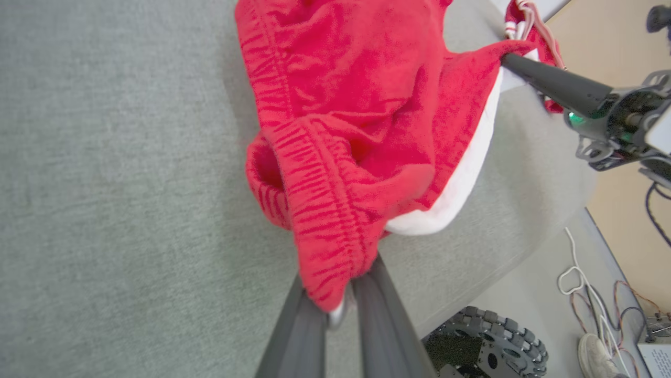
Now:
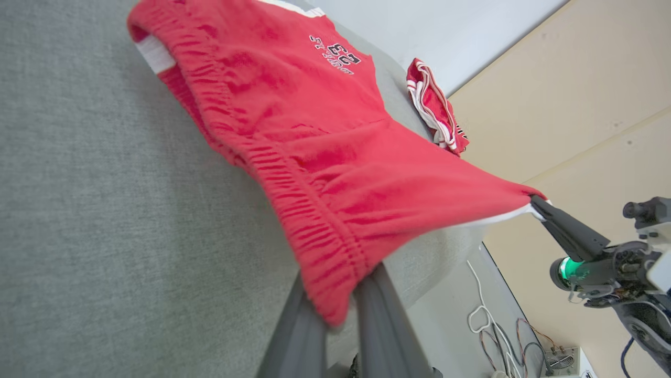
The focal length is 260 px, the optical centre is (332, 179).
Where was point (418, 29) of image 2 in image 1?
out of view
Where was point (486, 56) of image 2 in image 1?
out of view
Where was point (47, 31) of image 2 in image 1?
[194, 43]
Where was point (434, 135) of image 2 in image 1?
hidden
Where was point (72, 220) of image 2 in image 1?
[263, 219]
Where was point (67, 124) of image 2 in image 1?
[238, 135]
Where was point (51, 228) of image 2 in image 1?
[251, 227]
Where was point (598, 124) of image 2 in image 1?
out of view
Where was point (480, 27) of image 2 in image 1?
out of view
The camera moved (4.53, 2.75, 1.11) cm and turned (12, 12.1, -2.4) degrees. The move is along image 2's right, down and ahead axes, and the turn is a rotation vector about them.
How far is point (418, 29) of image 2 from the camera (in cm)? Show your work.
Same point in image 1: out of view, so can't triangulate
Depth ≈ 92.3 cm
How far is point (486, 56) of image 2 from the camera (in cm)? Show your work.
Same point in image 1: out of view, so can't triangulate
Depth ≈ 123.5 cm
